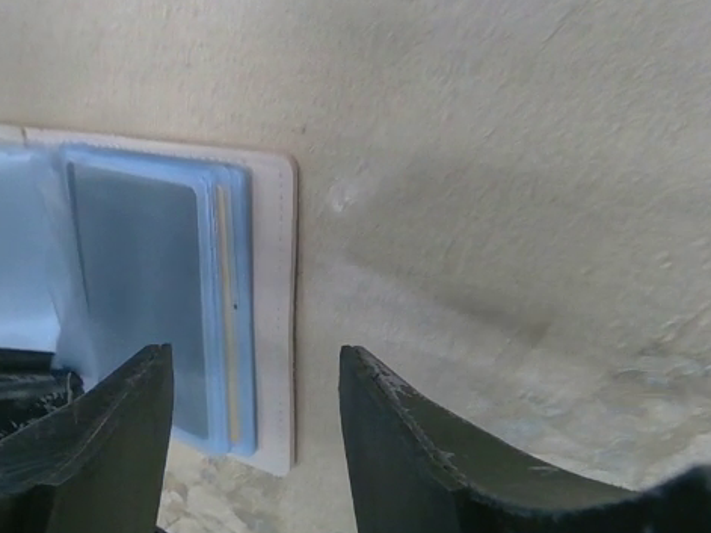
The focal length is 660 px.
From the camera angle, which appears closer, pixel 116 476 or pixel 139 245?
pixel 116 476

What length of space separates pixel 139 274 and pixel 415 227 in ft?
0.305

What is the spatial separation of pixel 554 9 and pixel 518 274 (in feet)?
0.192

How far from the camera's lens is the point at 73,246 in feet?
0.707

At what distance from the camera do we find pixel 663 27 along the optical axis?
13.3 cm

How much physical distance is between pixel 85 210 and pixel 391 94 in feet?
0.365

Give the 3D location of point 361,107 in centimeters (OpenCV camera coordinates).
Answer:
(0.1, -3.9, 16.2)

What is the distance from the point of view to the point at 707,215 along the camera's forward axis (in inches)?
5.58

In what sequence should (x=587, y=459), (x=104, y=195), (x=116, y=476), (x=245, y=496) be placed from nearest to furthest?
(x=116, y=476) < (x=587, y=459) < (x=104, y=195) < (x=245, y=496)

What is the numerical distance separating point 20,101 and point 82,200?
0.041m

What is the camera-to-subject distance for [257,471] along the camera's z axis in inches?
8.68

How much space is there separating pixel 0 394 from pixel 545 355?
0.451 feet

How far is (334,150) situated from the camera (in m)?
0.169

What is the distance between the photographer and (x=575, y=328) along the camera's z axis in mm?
160

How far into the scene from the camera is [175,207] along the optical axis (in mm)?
190

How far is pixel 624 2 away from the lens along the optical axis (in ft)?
0.440

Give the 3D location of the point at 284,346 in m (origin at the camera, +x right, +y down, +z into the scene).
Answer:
(-0.022, 0.024, 0.197)

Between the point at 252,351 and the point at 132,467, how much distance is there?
108 mm

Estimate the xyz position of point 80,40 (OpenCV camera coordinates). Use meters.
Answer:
(-0.084, -0.069, 0.188)

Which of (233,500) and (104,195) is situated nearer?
(104,195)

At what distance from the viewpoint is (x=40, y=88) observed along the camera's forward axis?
0.202 m

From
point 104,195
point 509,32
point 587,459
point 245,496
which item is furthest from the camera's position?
point 245,496

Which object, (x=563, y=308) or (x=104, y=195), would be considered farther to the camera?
(x=104, y=195)
